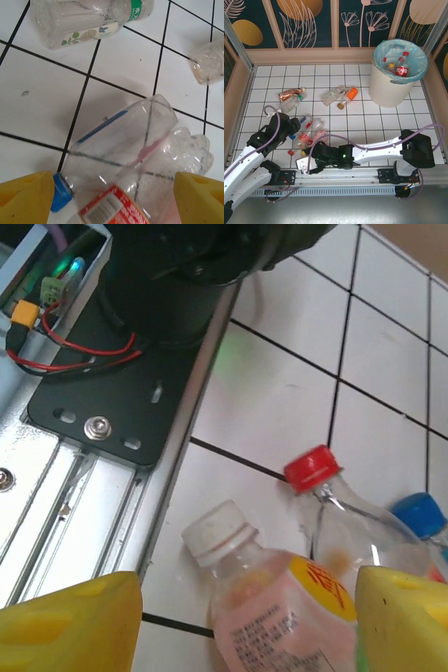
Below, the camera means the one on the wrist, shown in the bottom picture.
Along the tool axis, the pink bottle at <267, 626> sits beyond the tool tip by 3.0 cm.
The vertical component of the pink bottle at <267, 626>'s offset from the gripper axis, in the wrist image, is 5.3 cm down.
